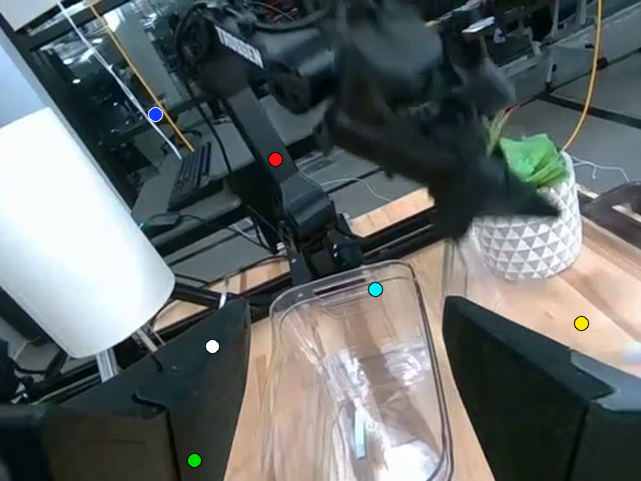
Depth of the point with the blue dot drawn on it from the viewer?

3.526 m

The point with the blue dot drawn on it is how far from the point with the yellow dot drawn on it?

3.635 m

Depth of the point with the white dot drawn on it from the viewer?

0.076 m

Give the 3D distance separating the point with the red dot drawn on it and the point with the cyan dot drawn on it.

0.254 m

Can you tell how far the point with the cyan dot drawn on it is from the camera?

0.686 m

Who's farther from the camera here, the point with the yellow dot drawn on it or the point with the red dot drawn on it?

The point with the red dot drawn on it

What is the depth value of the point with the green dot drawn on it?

0.067 m

